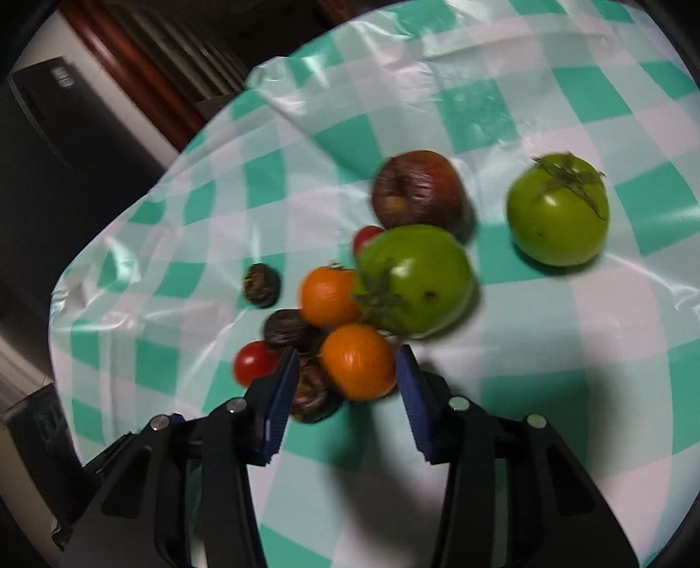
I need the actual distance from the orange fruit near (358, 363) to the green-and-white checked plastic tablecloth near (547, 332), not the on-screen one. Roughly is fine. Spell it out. ten centimetres
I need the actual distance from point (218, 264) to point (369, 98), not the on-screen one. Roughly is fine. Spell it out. twenty-two centimetres
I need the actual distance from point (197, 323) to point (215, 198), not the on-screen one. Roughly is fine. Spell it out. fourteen centimetres
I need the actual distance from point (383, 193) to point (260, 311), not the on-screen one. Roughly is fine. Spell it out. fifteen centimetres
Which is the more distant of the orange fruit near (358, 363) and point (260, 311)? point (260, 311)
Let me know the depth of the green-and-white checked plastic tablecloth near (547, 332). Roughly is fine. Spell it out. eleven centimetres
